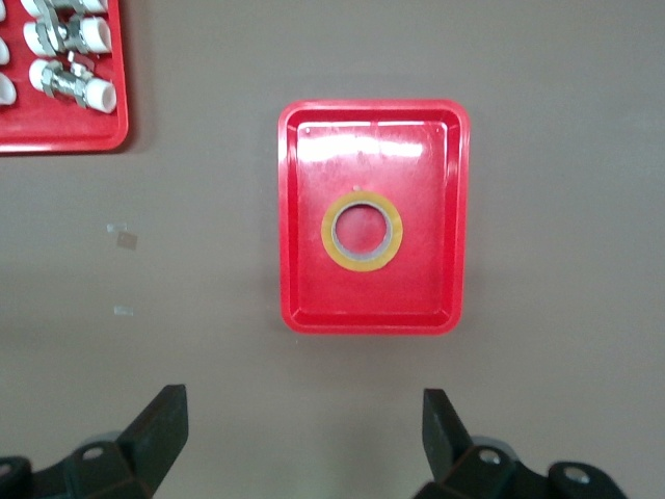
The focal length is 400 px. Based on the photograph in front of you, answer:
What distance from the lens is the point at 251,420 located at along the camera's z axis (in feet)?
2.126

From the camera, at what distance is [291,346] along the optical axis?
0.628 meters

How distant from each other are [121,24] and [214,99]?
0.499ft

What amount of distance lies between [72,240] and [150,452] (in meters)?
0.609

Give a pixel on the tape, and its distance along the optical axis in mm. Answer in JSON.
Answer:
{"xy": [361, 230], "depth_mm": 597}

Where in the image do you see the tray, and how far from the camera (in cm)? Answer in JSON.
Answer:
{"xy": [301, 208], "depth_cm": 59.4}

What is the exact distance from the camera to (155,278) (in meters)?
0.619

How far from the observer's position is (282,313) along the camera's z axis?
1.937 feet

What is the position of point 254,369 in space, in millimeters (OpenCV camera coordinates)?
(-128, 187, 635)

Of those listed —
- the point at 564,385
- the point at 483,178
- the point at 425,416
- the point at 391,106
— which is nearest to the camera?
the point at 425,416

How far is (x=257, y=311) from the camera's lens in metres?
0.622

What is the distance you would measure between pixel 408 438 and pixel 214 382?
32.5 cm

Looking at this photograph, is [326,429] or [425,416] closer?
[425,416]

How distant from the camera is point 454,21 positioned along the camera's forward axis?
551mm

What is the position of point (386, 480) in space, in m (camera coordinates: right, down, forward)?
(0.084, 0.378, 0.656)

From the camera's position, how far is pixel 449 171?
1.882 ft

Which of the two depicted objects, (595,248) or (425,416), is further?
(595,248)

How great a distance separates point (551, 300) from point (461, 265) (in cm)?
15.8

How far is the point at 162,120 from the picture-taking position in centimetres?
58.3
